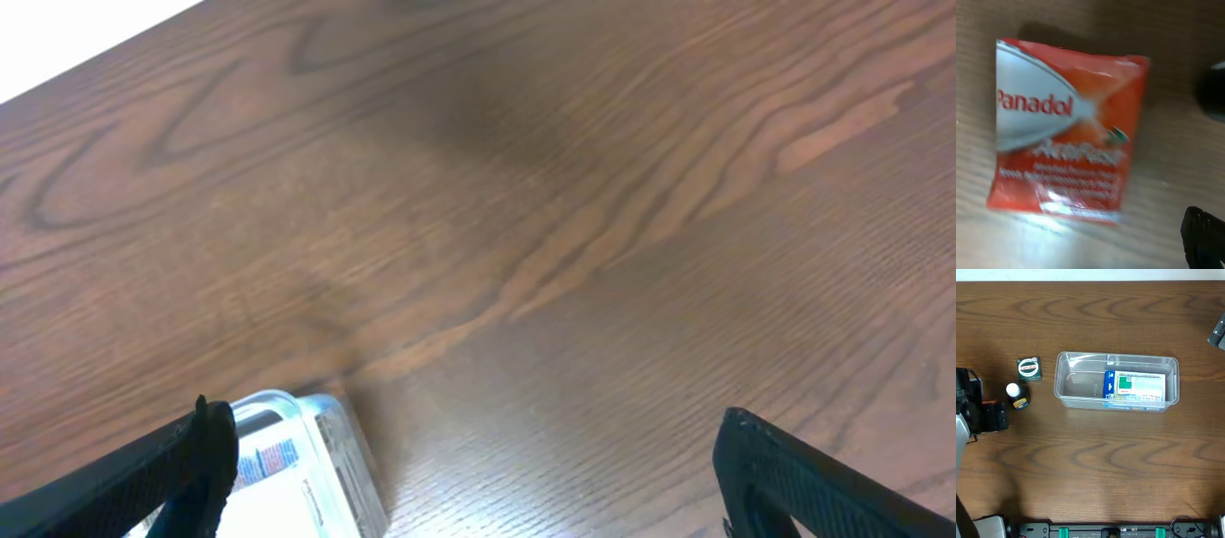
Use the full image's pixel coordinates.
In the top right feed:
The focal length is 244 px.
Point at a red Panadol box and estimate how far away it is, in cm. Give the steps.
Position in the image: (1066, 131)
Endpoints: (1051, 215), (1073, 50)
Size in pixels = √((1073 − 1051)² + (215 − 50)²) = 166 px
Actual size ≈ 8.0 cm
Distance = focal length × actual size ÷ size in pixels = 244 × 8.0 ÷ 166 = 11.8 cm
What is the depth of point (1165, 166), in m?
0.148
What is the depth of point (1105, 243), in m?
0.159
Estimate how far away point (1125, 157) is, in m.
0.113
